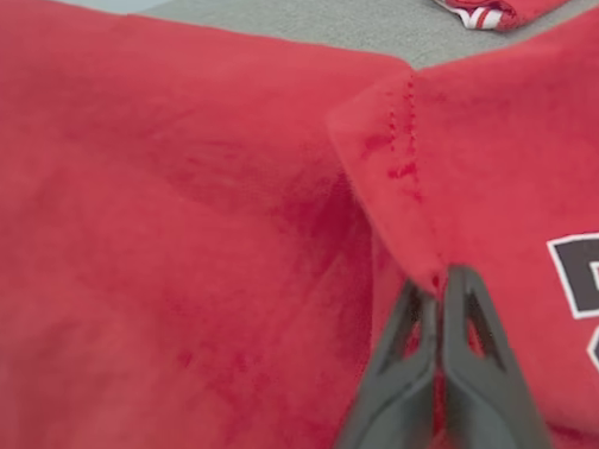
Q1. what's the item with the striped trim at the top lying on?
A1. a grey surface

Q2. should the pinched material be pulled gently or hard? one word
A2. Gently

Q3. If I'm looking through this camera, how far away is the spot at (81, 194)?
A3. 15 cm.

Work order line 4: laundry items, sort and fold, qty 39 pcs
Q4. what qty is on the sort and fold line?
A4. The quantity is 39 pcs.

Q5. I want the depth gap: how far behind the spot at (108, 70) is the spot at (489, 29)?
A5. 14 cm.

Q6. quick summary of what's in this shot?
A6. A gripper is pinching a fold of large red fabric with a white-edged black patch, and another red item with striped trim lies on the grey surface behind.

